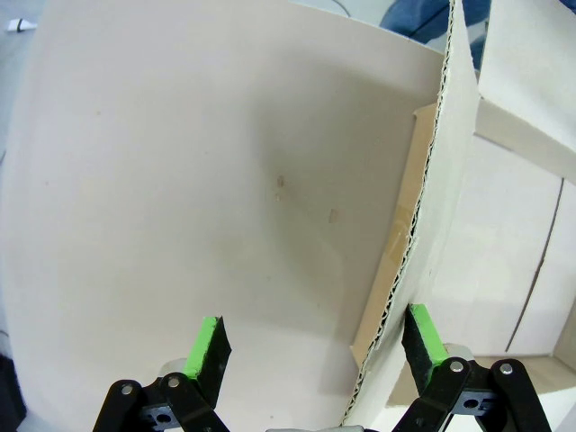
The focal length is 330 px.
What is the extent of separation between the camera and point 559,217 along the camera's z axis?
1.043 ft

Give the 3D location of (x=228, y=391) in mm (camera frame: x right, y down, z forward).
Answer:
(-68, 194, 332)

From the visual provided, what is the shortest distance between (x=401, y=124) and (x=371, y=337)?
0.212m

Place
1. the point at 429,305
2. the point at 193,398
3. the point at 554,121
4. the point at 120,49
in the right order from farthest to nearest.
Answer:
the point at 429,305 > the point at 120,49 > the point at 554,121 > the point at 193,398

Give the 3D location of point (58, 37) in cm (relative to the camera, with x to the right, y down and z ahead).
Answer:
(-25.0, -20.0, 25.0)

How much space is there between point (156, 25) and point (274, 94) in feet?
0.456

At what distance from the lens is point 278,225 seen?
0.983 feet

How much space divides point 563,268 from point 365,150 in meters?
0.339

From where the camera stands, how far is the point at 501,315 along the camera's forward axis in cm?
33.6

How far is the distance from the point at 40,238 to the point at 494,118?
0.463 metres

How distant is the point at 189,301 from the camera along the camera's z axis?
0.309 metres

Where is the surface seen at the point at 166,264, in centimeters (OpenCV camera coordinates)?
(-11.8, 4.2, 30.0)

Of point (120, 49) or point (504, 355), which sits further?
point (504, 355)

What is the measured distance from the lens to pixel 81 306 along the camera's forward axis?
30.4 centimetres

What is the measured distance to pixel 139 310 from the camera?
0.308 m

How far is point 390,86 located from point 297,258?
0.612 feet

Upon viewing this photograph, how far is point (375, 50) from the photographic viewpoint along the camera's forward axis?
0.275m

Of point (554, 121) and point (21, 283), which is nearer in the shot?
point (554, 121)

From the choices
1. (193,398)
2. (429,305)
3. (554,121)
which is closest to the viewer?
(193,398)

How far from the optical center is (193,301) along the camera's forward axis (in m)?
0.309

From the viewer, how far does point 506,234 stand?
12.46 inches

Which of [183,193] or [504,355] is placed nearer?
[183,193]

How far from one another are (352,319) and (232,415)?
18.8cm
